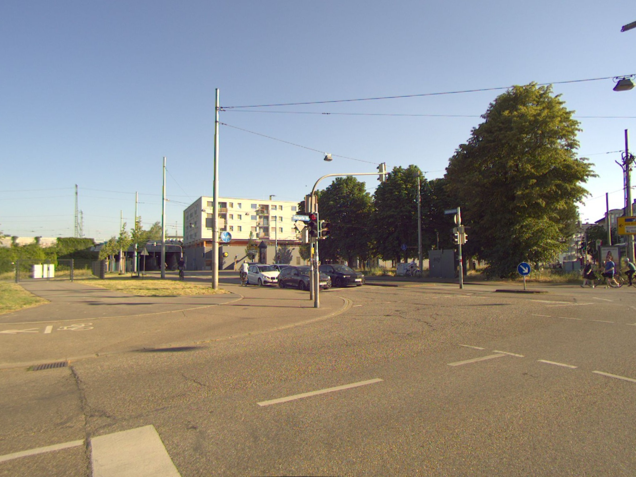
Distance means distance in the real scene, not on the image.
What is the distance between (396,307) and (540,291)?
760cm

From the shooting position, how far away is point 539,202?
3129cm

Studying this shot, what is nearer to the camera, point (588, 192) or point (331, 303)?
point (331, 303)

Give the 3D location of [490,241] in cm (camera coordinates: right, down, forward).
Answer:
(1612, 29, 3742)

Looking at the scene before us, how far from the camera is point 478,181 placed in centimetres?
3232

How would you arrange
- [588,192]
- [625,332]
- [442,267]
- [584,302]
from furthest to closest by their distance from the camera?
[442,267]
[588,192]
[584,302]
[625,332]

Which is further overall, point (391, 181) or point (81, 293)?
point (391, 181)

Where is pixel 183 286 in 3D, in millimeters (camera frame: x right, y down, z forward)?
(-6815, 2362, 19532)

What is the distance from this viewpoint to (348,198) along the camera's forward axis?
181 ft

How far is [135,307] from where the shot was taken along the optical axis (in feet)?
39.6

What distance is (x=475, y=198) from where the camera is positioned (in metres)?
35.7

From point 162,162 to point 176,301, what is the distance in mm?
23687

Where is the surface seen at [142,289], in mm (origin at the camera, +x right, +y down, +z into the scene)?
(-8425, 2372, 18439)

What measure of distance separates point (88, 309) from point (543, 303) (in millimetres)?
13890

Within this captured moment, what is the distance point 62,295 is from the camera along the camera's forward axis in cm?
1564

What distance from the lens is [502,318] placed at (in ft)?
32.2

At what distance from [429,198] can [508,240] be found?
717 inches

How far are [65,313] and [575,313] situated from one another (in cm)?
1383

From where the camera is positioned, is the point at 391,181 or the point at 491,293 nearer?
the point at 491,293

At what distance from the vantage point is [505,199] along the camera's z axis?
3322 centimetres

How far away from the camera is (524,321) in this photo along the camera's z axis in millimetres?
9157

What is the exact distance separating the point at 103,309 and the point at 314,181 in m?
9.26

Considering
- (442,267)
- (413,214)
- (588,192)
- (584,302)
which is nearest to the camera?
(584,302)
